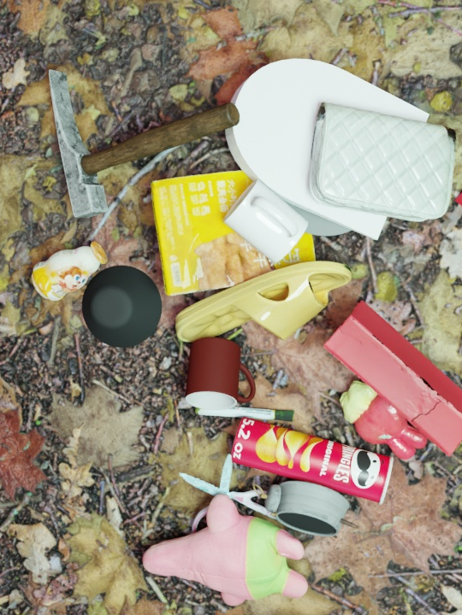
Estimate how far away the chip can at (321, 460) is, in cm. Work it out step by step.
Opposite edges: (233, 438), (389, 481)
True size parallel to the image plane: about 22.9 cm
Size in the image = sqrt((389 - 233)^2 + (481 - 438)^2) = 162 px
Focal length: about 790 px
Depth = focal length * true size / size in the image = 790 * 22.9 / 162 = 111.7 cm
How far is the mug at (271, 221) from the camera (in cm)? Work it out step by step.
Opposite edges: (238, 198), (295, 246)
True size parallel to the image plane: about 9.9 cm
Size in the image = sqrt((295 - 238)^2 + (246 - 198)^2) = 75 px
Depth = focal length * true size / size in the image = 790 * 9.9 / 75 = 104.3 cm
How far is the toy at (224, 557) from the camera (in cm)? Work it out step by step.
Opposite edges: (167, 540), (302, 596)
True size parallel to the image plane: about 20.9 cm
Size in the image = sqrt((302 - 167)^2 + (596 - 540)^2) = 146 px
Depth = focal length * true size / size in the image = 790 * 20.9 / 146 = 113.1 cm
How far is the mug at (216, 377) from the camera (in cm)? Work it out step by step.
Opposite edges: (219, 337), (219, 408)
True size parallel to the image plane: about 10.2 cm
Size in the image = 408 - 337 = 71 px
Depth = focal length * true size / size in the image = 790 * 10.2 / 71 = 113.5 cm
